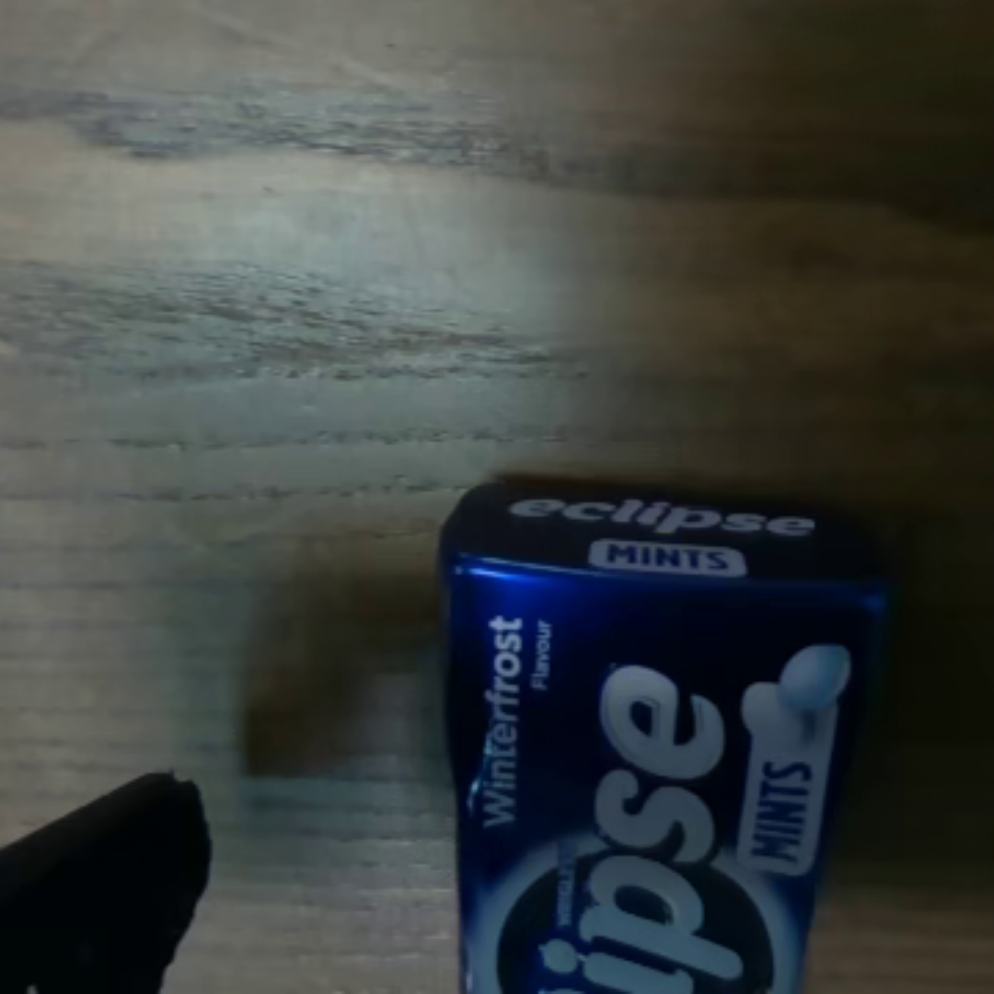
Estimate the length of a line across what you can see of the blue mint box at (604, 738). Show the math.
True size ≈ 3.4 cm
Edge pixels: (451, 738), (851, 738)
Size in the image = 851 − 451 = 400 px
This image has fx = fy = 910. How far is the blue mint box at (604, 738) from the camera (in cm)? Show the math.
Depth = focal length × true size / size in the image = 910 × 3.4 / 400 = 7.7 cm
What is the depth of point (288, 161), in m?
0.084
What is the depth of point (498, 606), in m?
0.073
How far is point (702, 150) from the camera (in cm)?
8.4
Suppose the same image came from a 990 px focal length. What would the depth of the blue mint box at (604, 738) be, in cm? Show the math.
Depth = focal length × true size / size in the image = 990 × 3.4 / 400 = 8.4 cm
